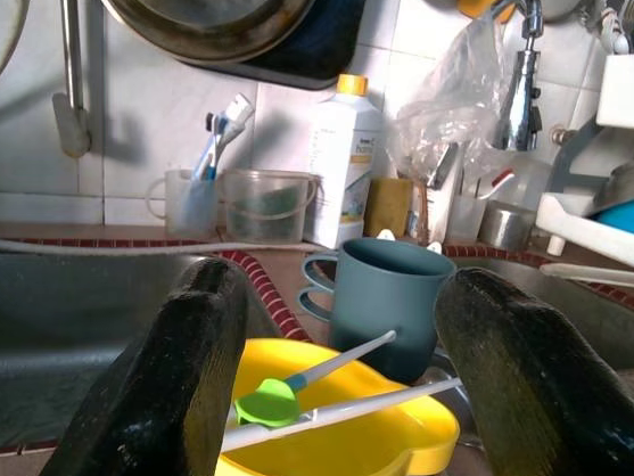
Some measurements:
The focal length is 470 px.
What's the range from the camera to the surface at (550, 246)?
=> approximately 768 millimeters
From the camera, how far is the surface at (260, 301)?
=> approximately 477 millimeters
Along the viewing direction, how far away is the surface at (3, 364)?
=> approximately 515 millimeters
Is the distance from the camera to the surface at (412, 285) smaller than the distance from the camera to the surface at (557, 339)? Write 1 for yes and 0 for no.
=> 0
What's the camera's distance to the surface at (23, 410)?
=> approximately 478 millimeters
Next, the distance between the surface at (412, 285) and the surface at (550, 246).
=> approximately 575 millimeters
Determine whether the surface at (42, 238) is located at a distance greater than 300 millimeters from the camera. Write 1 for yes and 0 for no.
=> 1
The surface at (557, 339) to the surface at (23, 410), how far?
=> approximately 564 millimeters
